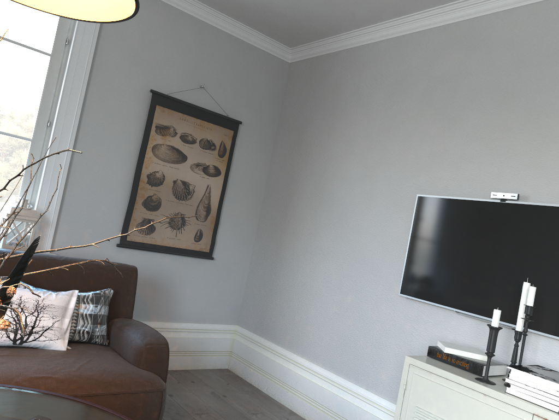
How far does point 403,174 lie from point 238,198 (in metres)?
1.48

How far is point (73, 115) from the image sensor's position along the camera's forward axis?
315 centimetres

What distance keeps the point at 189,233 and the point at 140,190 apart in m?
0.52

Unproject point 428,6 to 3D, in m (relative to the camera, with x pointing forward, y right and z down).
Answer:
(2.99, 0.92, -1.24)

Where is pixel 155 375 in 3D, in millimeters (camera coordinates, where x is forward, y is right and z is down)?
(2362, -603, 821)

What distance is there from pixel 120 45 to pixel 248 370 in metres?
2.58

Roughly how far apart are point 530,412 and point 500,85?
169 centimetres

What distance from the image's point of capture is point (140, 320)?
3563mm

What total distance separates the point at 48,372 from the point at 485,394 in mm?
1778

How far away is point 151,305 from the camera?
3.61 meters

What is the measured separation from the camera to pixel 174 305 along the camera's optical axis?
3.72 metres

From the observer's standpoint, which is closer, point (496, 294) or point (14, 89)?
point (496, 294)

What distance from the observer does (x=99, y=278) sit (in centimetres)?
274

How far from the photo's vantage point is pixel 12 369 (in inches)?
77.4

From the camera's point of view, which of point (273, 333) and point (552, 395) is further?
point (273, 333)

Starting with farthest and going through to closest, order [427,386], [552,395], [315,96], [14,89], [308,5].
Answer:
1. [315,96]
2. [308,5]
3. [14,89]
4. [427,386]
5. [552,395]

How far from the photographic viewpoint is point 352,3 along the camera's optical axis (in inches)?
124

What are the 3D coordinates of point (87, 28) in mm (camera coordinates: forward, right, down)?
(3160, -1256, -1164)

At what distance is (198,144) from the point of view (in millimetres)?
3694

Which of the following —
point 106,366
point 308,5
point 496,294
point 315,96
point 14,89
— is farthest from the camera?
point 315,96

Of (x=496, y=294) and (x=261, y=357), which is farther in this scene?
(x=261, y=357)

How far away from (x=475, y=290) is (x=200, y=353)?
2.26 metres

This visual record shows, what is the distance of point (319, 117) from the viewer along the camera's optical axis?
3.78m
